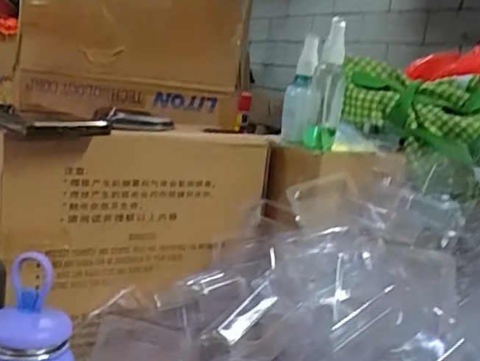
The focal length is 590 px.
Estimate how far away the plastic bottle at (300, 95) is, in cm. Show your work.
Edge pixels: (309, 33), (290, 142)
True size ≈ 12.2 cm
Size in pixels = √((309 − 290)² + (142 − 33)²) = 111 px
Depth = focal length × true size ÷ size in pixels = 590 × 12.2 ÷ 111 = 64.8 cm
